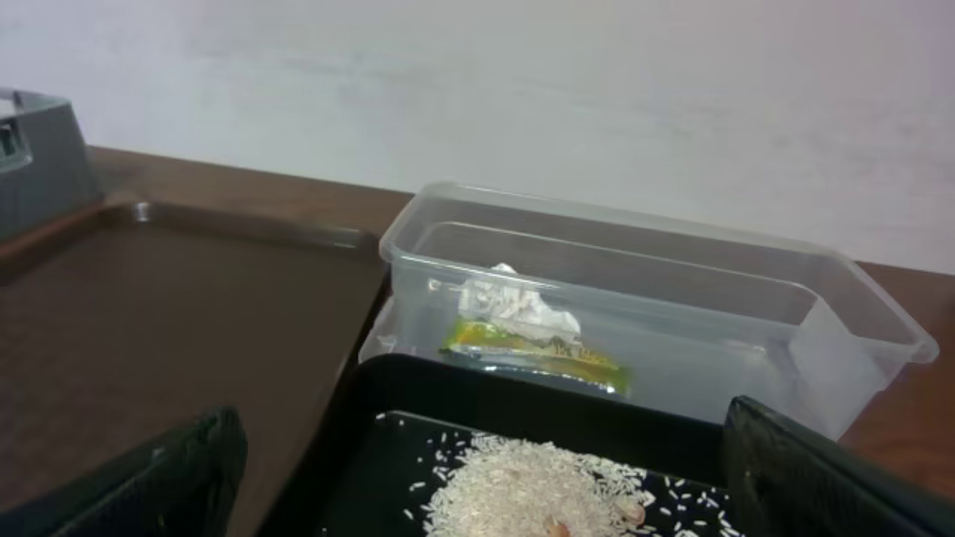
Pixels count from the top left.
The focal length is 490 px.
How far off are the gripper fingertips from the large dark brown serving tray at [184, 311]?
I estimate 36.3 cm.
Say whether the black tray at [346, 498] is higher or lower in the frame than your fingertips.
The black tray at [346, 498] is lower in the frame.
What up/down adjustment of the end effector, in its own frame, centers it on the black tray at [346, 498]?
Move 14.9 cm down.
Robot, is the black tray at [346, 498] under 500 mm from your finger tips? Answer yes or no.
Yes
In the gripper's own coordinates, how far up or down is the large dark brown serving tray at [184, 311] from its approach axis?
You'd move 11.8 cm down.
